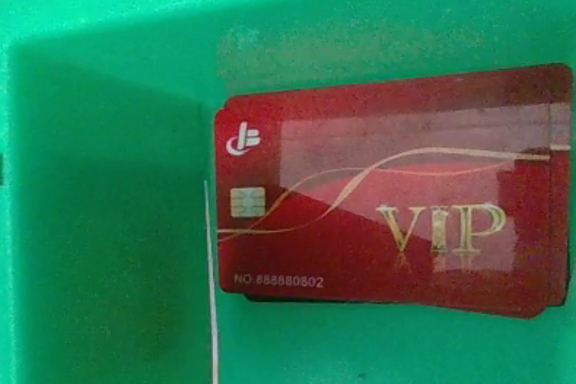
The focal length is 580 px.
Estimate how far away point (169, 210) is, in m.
0.161
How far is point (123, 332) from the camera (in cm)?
14.6
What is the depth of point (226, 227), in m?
0.167
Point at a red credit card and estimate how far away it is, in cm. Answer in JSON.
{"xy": [422, 189], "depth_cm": 13.9}
